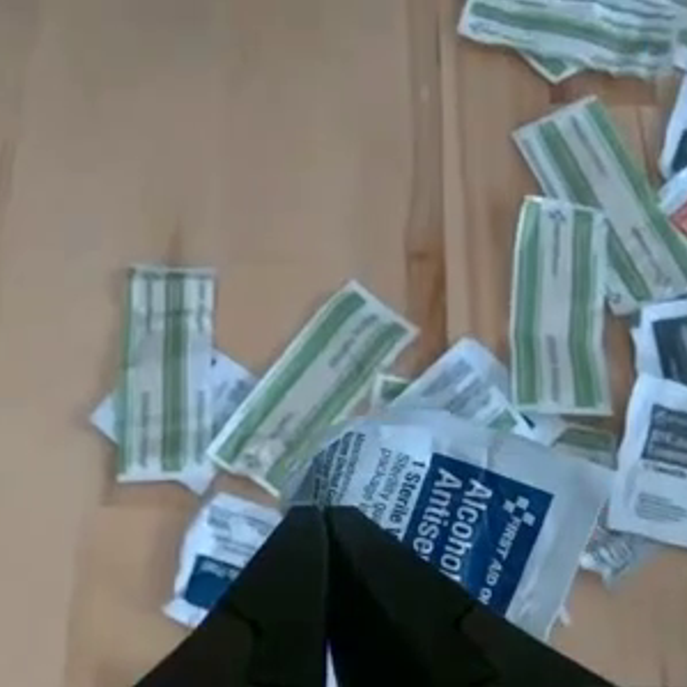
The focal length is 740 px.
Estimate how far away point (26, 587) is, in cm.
26.7
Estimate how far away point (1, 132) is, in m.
0.318
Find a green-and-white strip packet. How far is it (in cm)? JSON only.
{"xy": [352, 338], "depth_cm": 28.2}
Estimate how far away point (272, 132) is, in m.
0.310
